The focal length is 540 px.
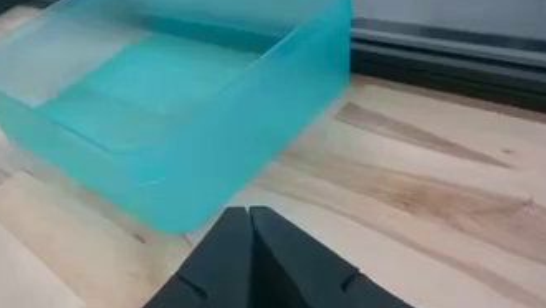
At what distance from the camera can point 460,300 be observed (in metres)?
0.23

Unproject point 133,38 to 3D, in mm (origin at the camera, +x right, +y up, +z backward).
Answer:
(-134, 110, -497)

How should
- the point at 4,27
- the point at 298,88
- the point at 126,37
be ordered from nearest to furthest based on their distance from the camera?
the point at 298,88
the point at 126,37
the point at 4,27

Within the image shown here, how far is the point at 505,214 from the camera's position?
0.27 metres

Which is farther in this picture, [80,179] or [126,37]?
[126,37]

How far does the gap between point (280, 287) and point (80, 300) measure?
0.731 ft

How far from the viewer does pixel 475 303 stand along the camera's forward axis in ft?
0.76

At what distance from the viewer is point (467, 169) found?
11.44 inches

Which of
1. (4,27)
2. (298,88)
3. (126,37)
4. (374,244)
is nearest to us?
(374,244)

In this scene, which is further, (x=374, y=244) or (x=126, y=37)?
(x=126, y=37)

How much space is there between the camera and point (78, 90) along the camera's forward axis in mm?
448

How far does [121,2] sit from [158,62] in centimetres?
7.8

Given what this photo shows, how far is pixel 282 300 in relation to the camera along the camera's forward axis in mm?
80

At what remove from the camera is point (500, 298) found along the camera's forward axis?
23.3cm

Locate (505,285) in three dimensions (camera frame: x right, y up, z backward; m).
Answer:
(0.093, -0.053, -0.237)

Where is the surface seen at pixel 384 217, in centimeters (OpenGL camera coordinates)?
(5.3, -3.1, -27.6)

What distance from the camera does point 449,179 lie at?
11.34 inches

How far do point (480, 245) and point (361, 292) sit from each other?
0.20 m

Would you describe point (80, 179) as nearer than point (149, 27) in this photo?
Yes

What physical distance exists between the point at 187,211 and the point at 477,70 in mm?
188

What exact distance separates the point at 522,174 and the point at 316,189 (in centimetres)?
9.9

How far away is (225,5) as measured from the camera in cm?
41.7

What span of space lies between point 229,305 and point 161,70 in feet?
1.30
